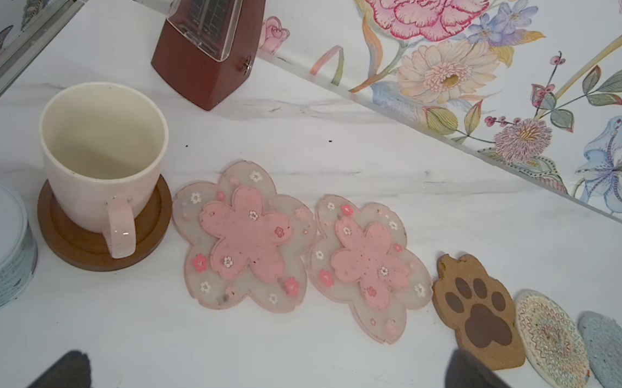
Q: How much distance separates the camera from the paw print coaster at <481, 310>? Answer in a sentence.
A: The camera is separated from the paw print coaster at <481, 310> by 18.0 inches.
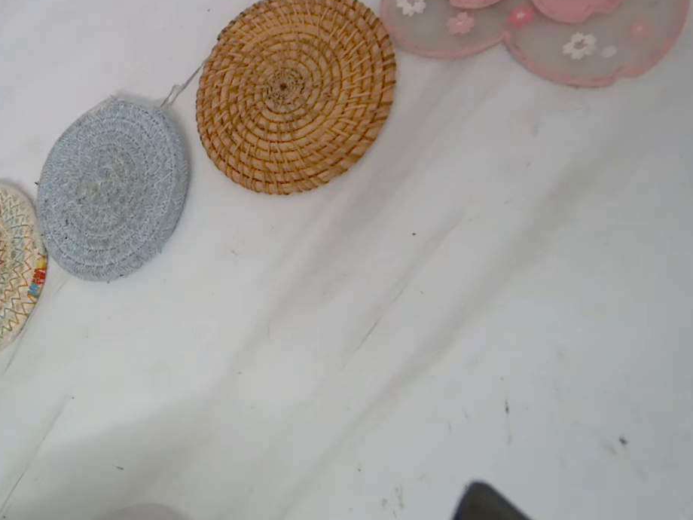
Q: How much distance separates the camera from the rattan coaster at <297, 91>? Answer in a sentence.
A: The camera is separated from the rattan coaster at <297, 91> by 10.4 inches.
